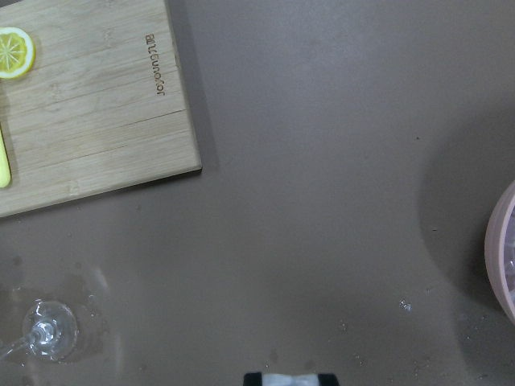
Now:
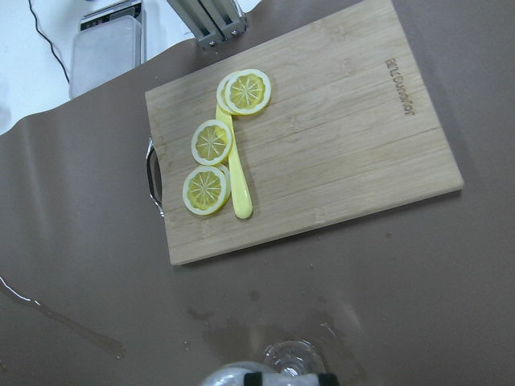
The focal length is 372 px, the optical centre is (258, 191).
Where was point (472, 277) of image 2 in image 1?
[201, 247]
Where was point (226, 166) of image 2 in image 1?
out of view
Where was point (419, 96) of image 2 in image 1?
[170, 77]
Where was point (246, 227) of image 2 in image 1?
[5, 196]
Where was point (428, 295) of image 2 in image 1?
[165, 262]
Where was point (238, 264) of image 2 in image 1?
[3, 230]
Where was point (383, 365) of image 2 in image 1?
[124, 321]
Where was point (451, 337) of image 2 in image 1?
[179, 297]
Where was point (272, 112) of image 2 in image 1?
[35, 78]
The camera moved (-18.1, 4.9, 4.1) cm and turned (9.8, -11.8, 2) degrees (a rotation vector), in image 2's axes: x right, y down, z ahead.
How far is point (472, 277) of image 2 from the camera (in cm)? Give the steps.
In image 1: (201, 247)
Lens distortion: small
With the camera's turn undone = (201, 247) rotated by (-9.8, 11.8, -2) degrees = (281, 314)
Shift in x = 281 - 472 = -191 px
Pixels from centre = 281 - 258 = 23 px
Depth = (focal length · move right - pixels from centre · move ahead) / shift = (372 · (-18.1) - 23 · 4.1) / (-191) = (-6733.2 - 94.3) / (-191) = -6827.5 / (-191) = 35.7 cm
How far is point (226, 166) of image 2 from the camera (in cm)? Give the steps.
In image 1: out of view, so can't triangulate
Estimated depth ≈ 44.2 cm
